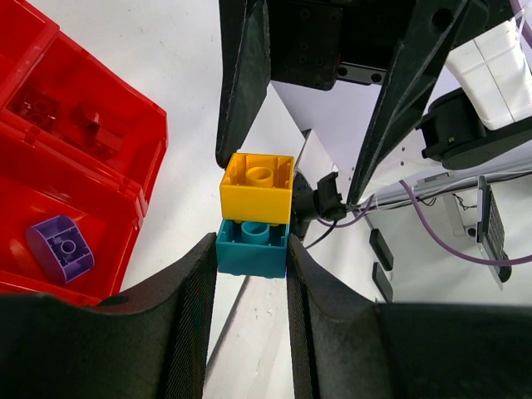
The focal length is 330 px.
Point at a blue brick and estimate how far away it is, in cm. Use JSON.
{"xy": [250, 247], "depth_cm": 13.6}
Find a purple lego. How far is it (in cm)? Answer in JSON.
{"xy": [60, 248], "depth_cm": 30.2}
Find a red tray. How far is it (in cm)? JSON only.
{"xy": [84, 137], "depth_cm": 38.0}
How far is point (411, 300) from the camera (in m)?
1.44
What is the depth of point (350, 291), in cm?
8.6
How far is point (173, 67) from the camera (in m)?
0.55
